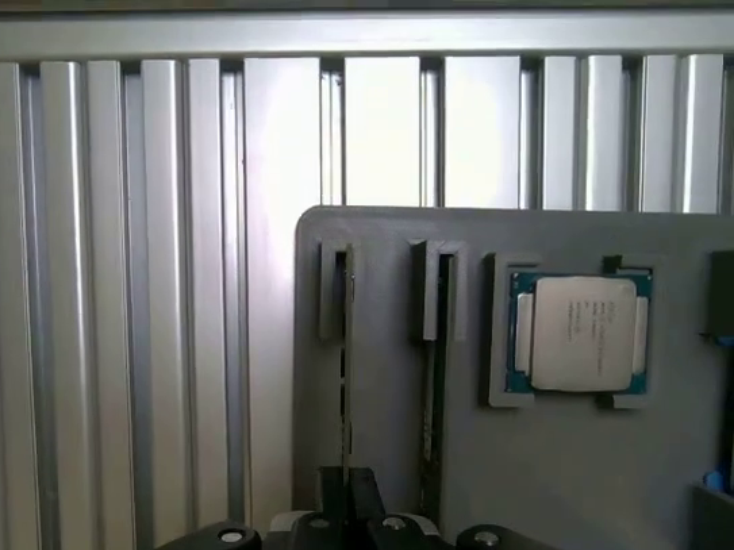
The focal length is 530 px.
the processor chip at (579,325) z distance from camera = 19 centimetres
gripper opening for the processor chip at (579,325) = 5 centimetres
